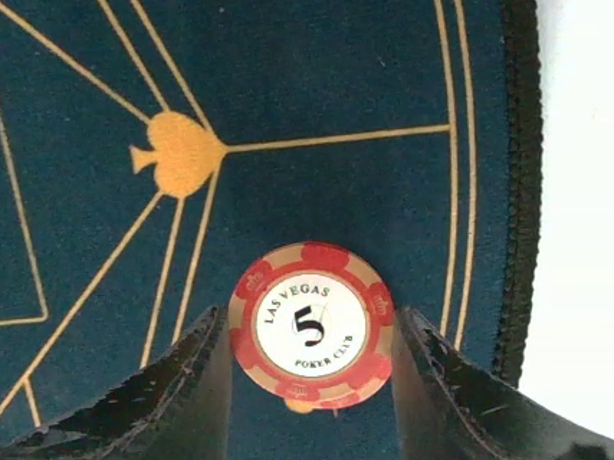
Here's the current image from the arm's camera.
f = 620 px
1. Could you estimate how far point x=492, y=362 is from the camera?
~17.3 centimetres
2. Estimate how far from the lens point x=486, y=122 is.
~15.7 centimetres
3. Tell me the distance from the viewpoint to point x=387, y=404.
~8.9 centimetres
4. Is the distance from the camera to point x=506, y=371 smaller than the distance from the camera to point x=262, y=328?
Nope
